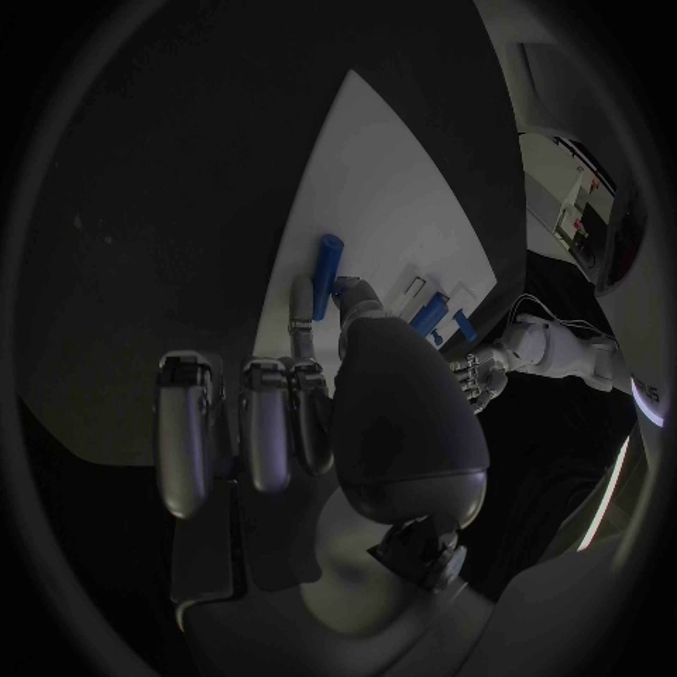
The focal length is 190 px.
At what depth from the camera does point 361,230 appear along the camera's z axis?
12.8cm

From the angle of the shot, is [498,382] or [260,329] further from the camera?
[498,382]

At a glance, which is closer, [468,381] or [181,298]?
[181,298]

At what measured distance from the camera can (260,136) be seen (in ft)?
0.233

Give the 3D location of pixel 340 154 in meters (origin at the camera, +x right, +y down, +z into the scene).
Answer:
(0.004, -0.085, 0.089)

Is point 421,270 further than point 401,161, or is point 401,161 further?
point 421,270

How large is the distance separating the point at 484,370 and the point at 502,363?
0.050 m

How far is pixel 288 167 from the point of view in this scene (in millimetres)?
90

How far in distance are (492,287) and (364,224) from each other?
13.60 inches

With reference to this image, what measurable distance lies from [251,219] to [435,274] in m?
0.188

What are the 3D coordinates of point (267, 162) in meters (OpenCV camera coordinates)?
(-0.037, -0.077, 0.084)

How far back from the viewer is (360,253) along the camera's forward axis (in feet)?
0.461

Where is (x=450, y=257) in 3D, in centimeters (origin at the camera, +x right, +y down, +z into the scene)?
(13.5, -7.5, 18.7)

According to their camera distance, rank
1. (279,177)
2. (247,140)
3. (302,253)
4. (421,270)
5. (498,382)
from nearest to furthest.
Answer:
1. (247,140)
2. (279,177)
3. (302,253)
4. (421,270)
5. (498,382)

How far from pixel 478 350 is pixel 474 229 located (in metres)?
0.266

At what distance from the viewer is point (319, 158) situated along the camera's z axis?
88 millimetres

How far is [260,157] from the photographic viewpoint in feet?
0.261

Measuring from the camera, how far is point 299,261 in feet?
0.424

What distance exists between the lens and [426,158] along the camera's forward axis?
0.104 meters

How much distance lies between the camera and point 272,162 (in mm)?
85

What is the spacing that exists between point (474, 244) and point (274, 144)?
243 millimetres

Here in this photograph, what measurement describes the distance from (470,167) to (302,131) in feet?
0.500

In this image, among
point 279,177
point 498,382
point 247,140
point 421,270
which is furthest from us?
point 498,382
